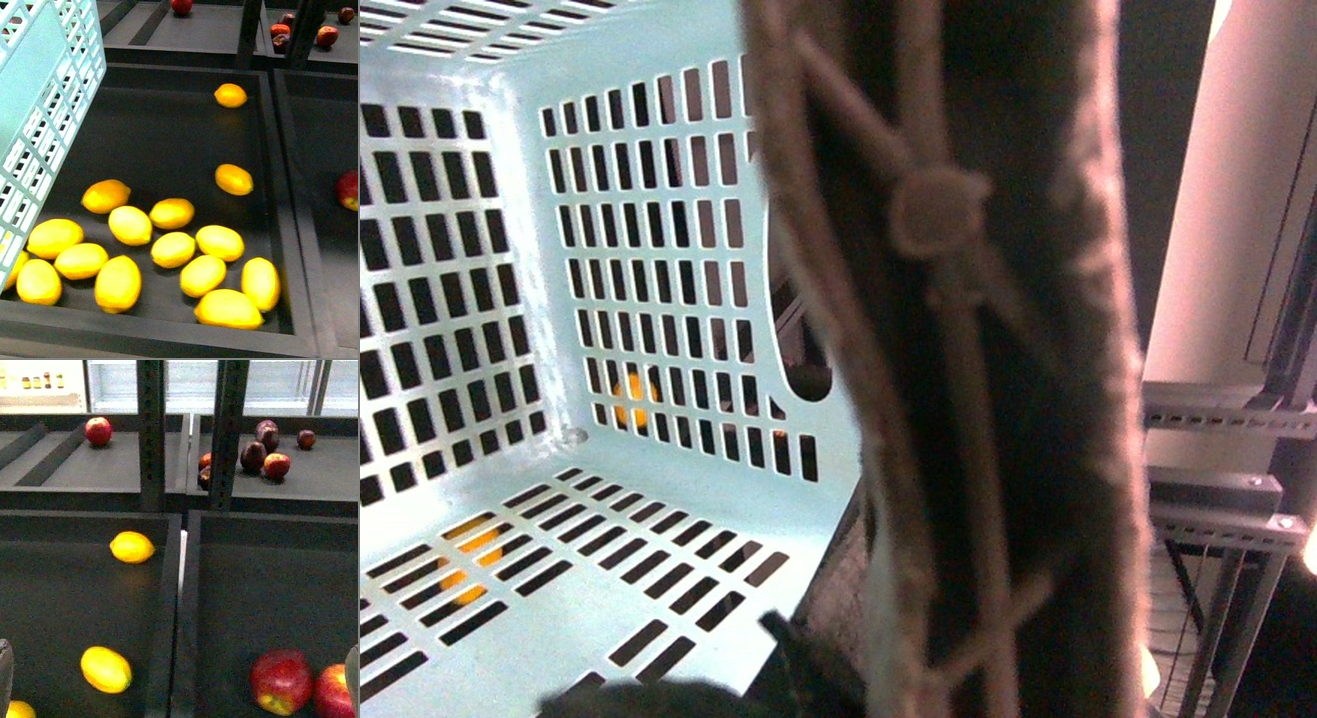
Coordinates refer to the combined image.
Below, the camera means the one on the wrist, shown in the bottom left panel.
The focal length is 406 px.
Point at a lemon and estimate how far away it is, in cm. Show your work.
Pixel: (105, 667)
Endpoints: (81, 658), (131, 683)
Size in the image = sqrt((131 - 81)**2 + (683 - 658)**2) = 56 px
Real size ~ 7.8 cm
Distance = focal length * real size / size in the image = 406 * 7.8 / 56 = 56.5 cm
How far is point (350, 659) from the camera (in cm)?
10.0
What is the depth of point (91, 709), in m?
0.544
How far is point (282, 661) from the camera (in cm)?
51.7
